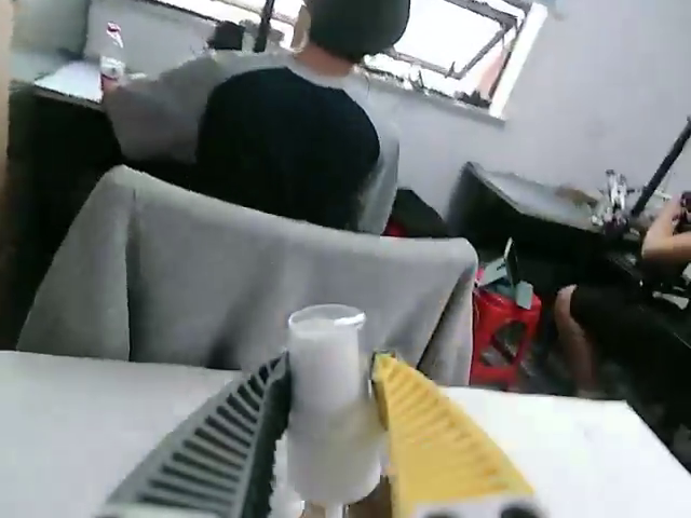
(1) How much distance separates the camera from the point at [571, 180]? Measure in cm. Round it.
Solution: About 270 cm.
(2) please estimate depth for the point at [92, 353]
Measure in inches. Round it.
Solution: I'd say 23 in.
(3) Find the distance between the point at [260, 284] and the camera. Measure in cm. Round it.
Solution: I'd say 55 cm.
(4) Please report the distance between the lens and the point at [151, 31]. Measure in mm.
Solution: It's roughly 2136 mm from the lens.
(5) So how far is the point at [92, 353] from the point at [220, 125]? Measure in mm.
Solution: Somewhere around 398 mm.
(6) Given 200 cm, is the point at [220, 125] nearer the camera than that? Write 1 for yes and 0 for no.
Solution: 1
